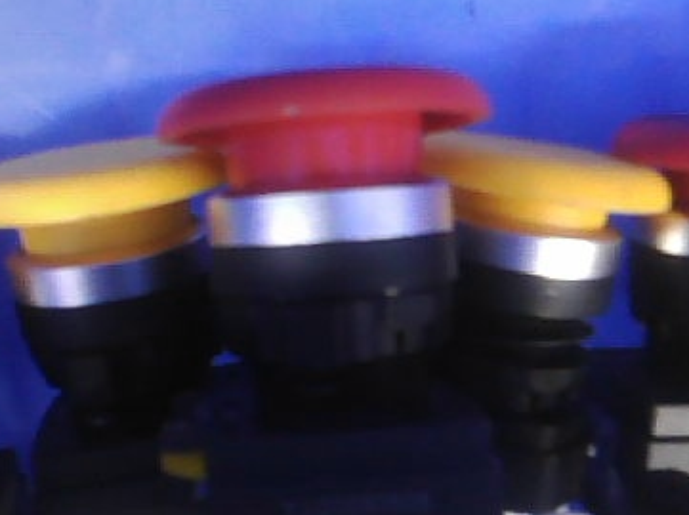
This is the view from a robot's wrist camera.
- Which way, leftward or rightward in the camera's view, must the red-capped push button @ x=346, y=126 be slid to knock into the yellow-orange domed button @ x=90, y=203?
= leftward
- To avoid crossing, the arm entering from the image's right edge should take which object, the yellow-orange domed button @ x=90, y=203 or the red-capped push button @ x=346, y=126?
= the red-capped push button
